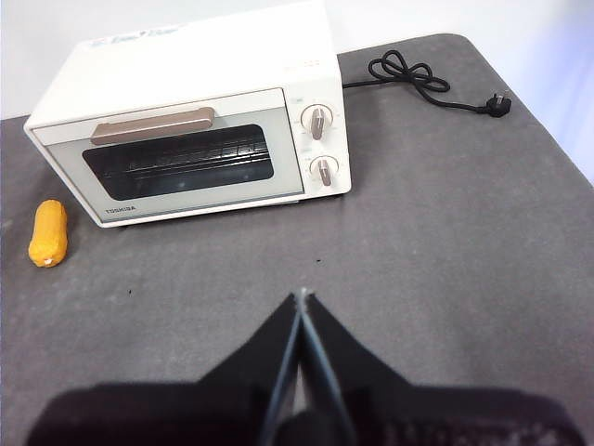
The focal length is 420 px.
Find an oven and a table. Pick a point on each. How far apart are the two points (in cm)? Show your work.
Oven: at (187, 56), depth: about 52.0 cm
Table: at (445, 242), depth: about 52.8 cm
Difference across the image: about 39.7 cm
Depth difference = 52.8 - 52.0 = 0.8 cm
Distance = sqrt(difference across the image^2 + depth difference^2) = sqrt(39.7^2 + 0.8^2) = 39.7 cm
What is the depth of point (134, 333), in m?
0.50
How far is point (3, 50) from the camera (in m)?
0.79
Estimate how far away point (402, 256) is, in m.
0.52
